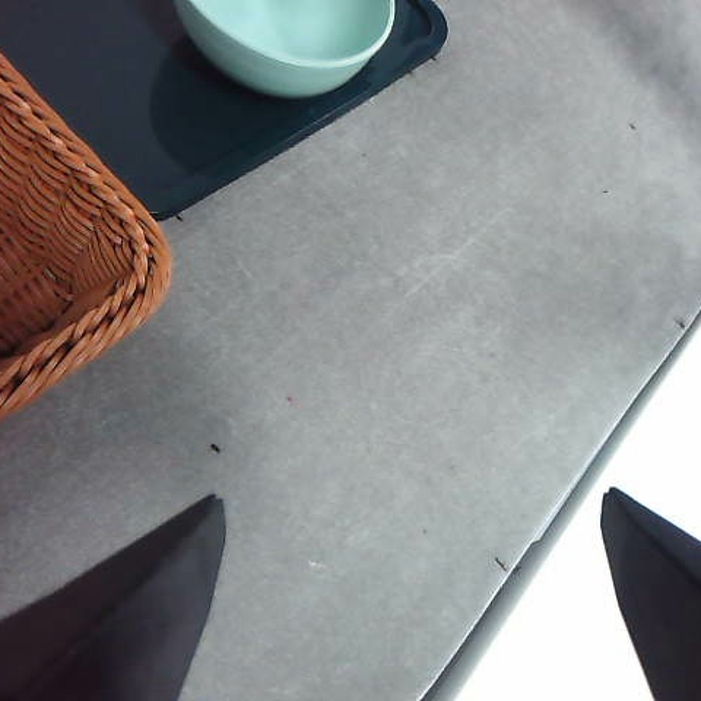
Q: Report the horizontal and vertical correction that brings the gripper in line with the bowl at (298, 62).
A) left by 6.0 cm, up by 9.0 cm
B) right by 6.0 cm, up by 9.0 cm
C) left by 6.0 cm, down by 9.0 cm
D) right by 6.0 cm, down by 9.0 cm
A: A
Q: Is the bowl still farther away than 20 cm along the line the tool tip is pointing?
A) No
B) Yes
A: B
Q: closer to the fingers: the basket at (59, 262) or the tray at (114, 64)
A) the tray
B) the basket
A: B
